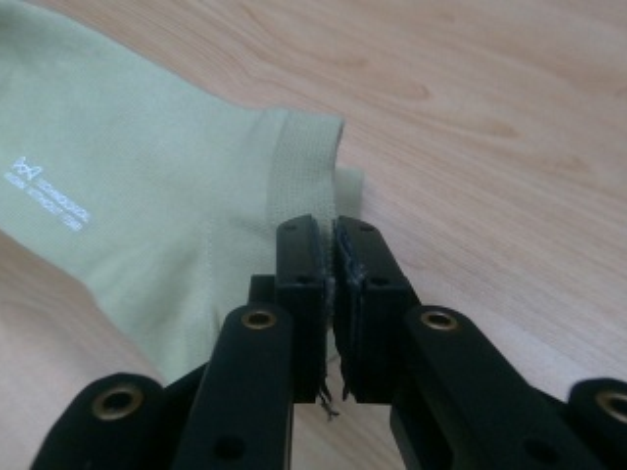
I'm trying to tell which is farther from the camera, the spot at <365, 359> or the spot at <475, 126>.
the spot at <475, 126>
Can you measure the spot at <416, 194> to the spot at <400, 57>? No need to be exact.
approximately 10 cm
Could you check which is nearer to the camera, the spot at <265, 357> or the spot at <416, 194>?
the spot at <265, 357>
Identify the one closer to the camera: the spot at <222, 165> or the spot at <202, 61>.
the spot at <222, 165>
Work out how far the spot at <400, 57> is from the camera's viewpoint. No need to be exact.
approximately 26 cm
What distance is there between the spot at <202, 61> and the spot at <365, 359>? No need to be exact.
approximately 23 cm
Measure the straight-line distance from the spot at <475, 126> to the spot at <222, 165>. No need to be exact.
approximately 16 cm
